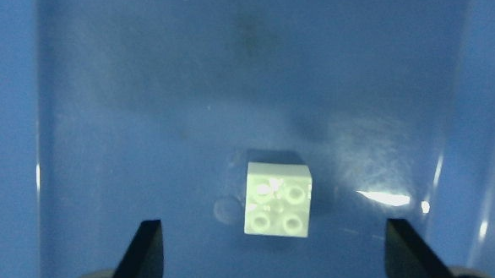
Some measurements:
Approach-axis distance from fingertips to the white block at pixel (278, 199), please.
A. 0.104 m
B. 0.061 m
B.
